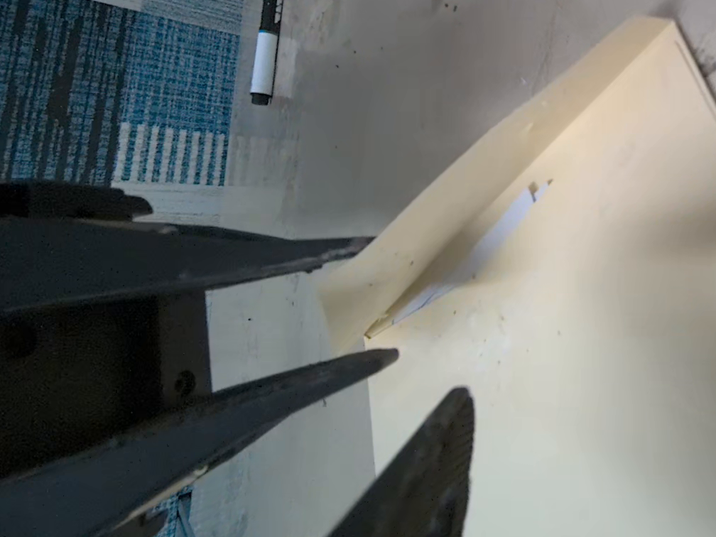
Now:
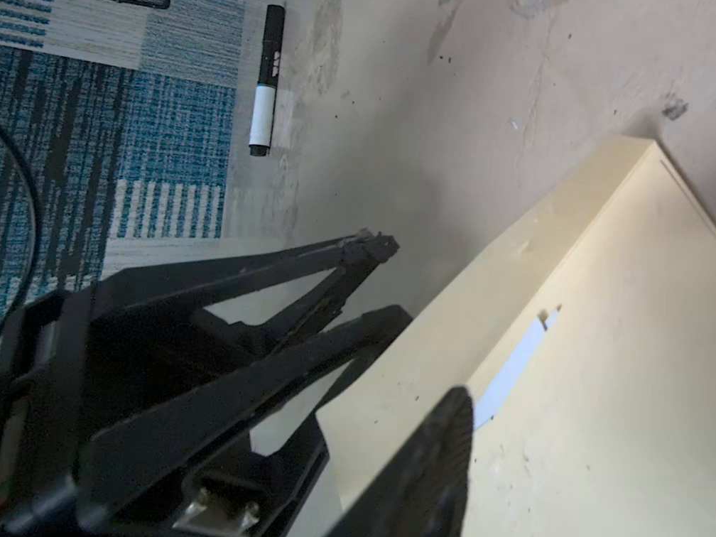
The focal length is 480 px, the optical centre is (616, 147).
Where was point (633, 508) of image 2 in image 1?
[638, 497]
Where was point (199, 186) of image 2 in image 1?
[203, 133]
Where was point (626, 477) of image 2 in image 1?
[631, 463]
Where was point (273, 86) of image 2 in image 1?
[275, 33]
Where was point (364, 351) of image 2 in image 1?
moved
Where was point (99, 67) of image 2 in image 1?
[100, 6]
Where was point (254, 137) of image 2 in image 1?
[256, 85]
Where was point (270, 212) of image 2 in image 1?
[272, 162]
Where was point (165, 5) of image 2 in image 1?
out of view
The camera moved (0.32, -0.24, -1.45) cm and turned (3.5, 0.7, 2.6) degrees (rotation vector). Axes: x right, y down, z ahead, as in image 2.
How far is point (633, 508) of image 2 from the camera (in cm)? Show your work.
Same point in image 1: (638, 497)
Lens distortion: small, but non-square pixels can throw off triangulation
Depth by eye ≈ 13.1 cm
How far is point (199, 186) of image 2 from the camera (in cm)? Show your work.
Same point in image 1: (203, 133)
Lens distortion: small
With the camera's turn undone = (203, 133) rotated by (-3.5, -0.7, -2.6) degrees = (193, 181)
Disparity in x = 193 - 199 = -6 px, too small to triangulate
Depth by eye ≈ 67.4 cm
